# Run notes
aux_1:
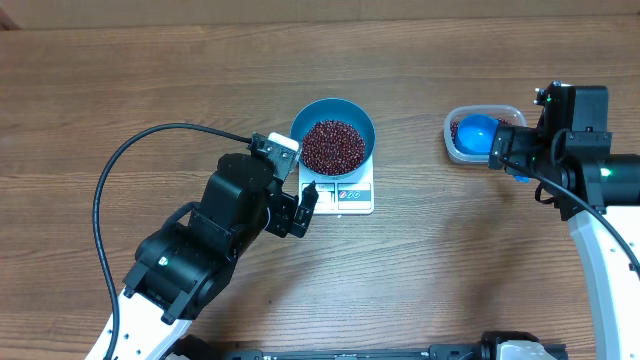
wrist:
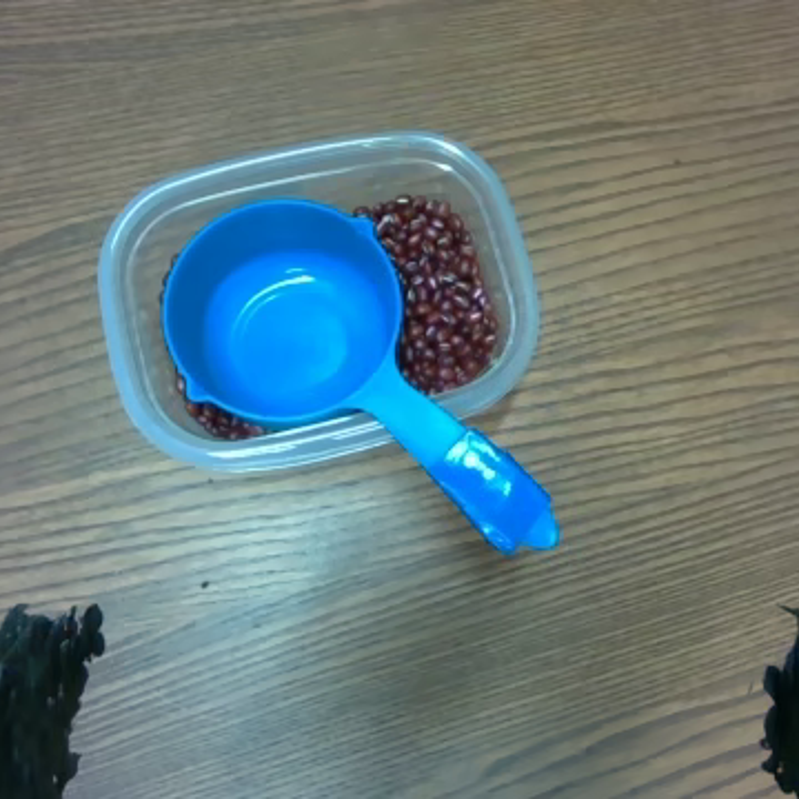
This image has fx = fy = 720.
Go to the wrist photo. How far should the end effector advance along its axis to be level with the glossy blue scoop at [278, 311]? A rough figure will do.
0.22 m ahead.
